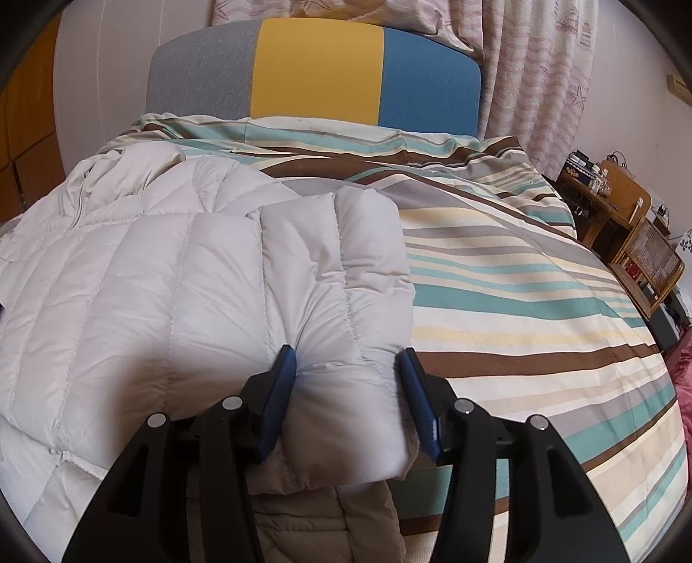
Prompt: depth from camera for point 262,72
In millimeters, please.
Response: approx. 546 mm

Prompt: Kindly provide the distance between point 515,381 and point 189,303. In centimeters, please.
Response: approx. 18.5 cm

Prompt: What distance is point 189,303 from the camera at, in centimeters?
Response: approx. 10.5 cm

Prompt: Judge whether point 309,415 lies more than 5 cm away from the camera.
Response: yes

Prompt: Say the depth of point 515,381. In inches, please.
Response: approx. 5.2 in

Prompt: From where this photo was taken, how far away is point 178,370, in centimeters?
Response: approx. 8.9 cm

